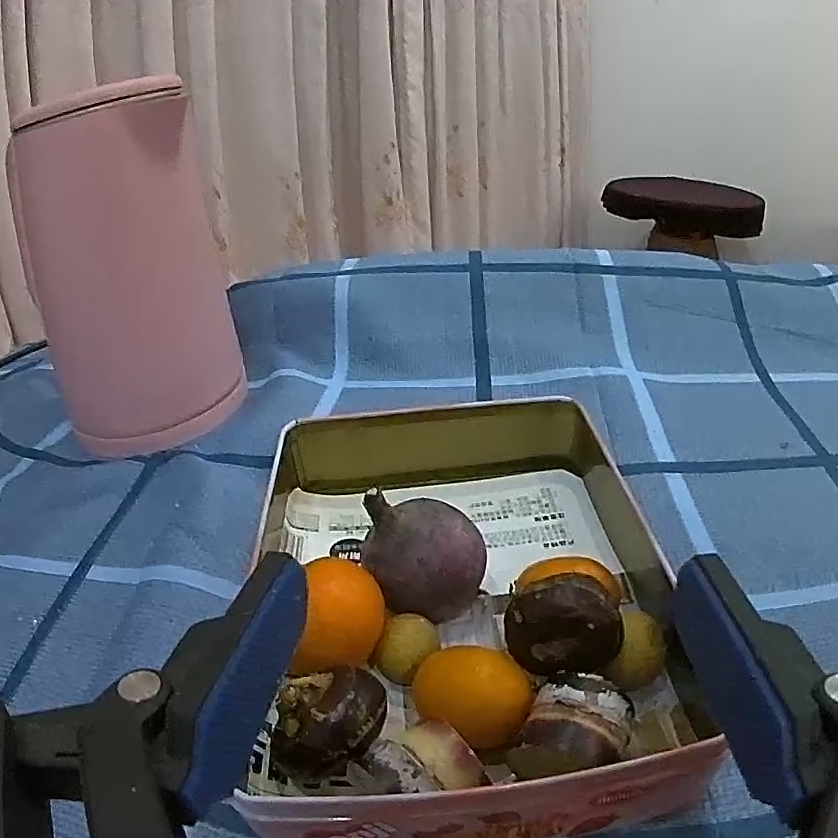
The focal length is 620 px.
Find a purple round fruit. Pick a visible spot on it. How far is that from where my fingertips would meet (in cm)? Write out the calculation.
Where the fingertips would meet: pixel (485, 561), depth ≈ 13.1 cm
Purple round fruit: pixel (427, 557), depth ≈ 22.0 cm
Ahead = object depth - fingertip depth = 22.0 - 13.1 = 8.9 cm
Right of the fingertips ≈ -2.2 cm
Down from the fingertips ≈ 2.3 cm
Distance = sqrt(ahead^2 + right^2 + down^2) = sqrt(8.9^2 + (-2.2)^2 + 2.3^2) = 9.5 cm
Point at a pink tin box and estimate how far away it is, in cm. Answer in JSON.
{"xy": [482, 817], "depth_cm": 13.7}
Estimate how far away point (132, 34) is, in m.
0.779
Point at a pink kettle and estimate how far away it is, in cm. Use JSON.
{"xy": [122, 262], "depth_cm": 30.5}
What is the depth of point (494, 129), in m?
1.944
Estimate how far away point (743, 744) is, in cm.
7.5
